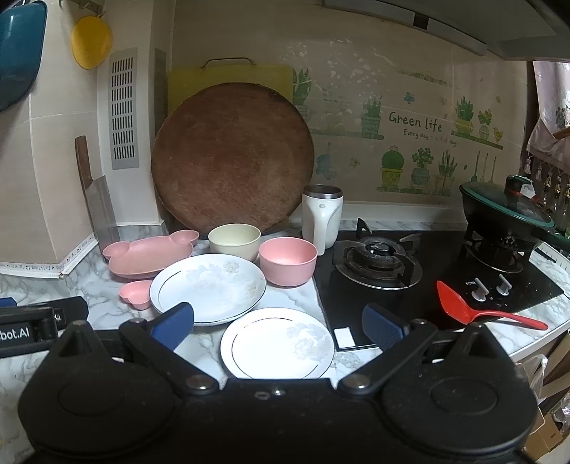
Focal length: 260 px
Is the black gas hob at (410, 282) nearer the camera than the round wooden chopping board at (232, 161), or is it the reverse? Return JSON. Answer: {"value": "black gas hob"}
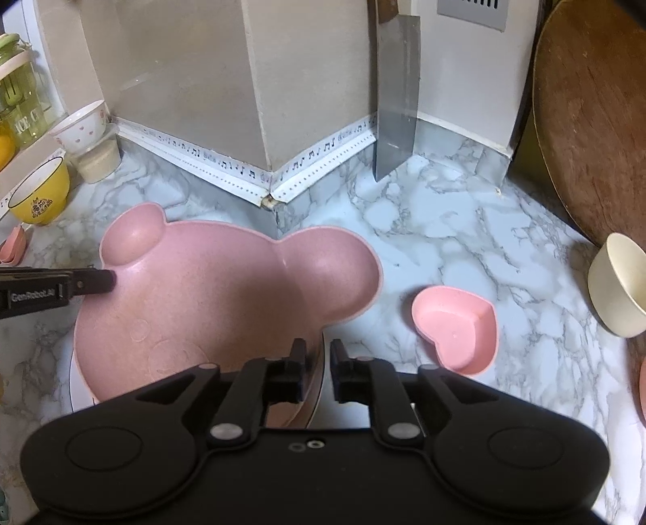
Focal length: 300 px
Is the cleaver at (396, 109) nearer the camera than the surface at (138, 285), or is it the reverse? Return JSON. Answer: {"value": "surface at (138, 285)"}
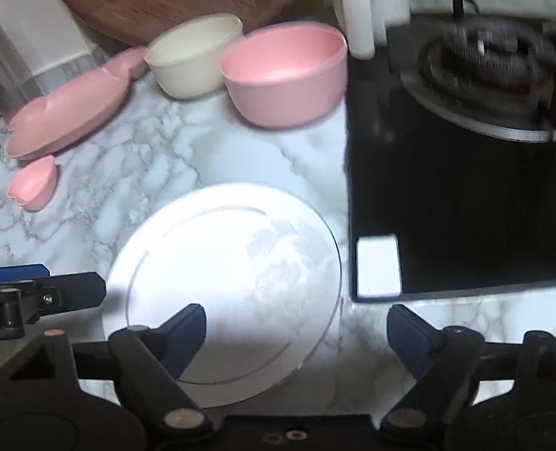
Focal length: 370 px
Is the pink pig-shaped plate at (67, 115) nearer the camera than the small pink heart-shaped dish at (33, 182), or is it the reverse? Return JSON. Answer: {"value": "small pink heart-shaped dish"}
